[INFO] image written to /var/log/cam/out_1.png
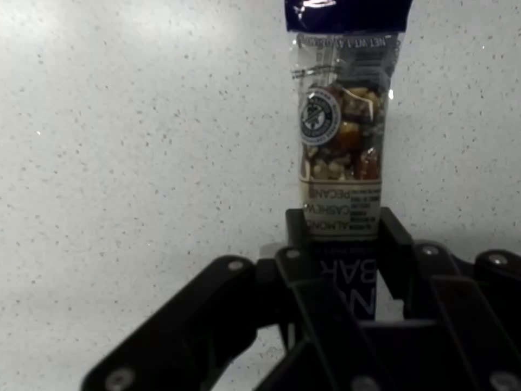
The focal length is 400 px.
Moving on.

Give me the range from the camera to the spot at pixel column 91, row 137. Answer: 285 millimetres
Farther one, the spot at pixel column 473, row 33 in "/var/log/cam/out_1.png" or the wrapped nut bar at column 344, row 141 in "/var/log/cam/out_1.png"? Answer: the spot at pixel column 473, row 33 in "/var/log/cam/out_1.png"
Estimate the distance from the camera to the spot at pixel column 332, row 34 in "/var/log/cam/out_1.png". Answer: 132 millimetres
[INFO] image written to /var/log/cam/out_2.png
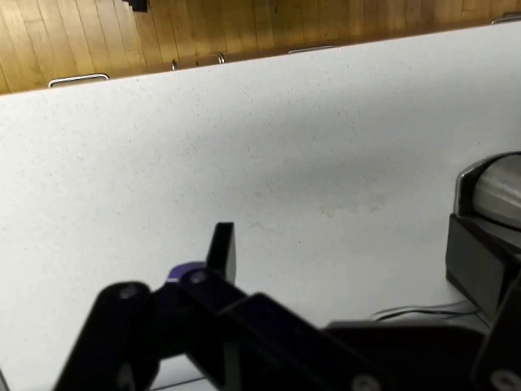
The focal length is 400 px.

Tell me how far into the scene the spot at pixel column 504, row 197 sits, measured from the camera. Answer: 715 millimetres
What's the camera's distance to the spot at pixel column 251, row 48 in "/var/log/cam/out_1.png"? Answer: 273 millimetres
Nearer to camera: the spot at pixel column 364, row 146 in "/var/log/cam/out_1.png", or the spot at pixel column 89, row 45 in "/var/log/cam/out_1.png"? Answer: the spot at pixel column 364, row 146 in "/var/log/cam/out_1.png"
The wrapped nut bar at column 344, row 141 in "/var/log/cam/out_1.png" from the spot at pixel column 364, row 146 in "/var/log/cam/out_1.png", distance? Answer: 8 millimetres
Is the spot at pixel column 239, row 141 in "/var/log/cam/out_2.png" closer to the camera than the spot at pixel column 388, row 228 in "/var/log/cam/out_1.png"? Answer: no
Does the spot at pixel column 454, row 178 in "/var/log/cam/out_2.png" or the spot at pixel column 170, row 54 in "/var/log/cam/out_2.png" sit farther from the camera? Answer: the spot at pixel column 170, row 54 in "/var/log/cam/out_2.png"
